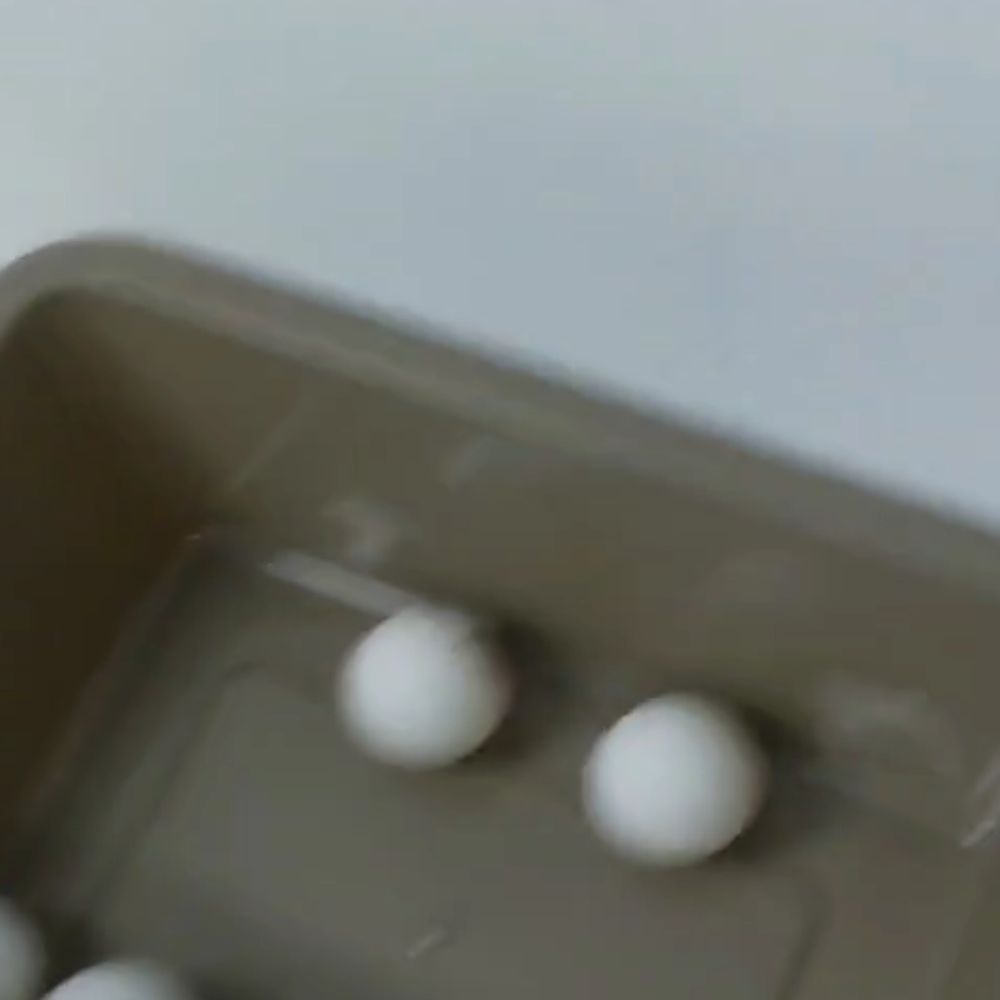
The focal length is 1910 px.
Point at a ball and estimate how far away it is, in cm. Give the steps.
Position in the image: (676, 762)
Endpoints: (610, 846), (738, 718)
Size in pixels = √((738 − 610)² + (846 − 718)²) = 181 px
Real size ≈ 4.3 cm
Depth = focal length × real size / size in pixels = 1910 × 4.3 / 181 = 45.4 cm
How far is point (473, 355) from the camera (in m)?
0.429
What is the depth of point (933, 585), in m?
0.393
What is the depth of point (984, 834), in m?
0.460
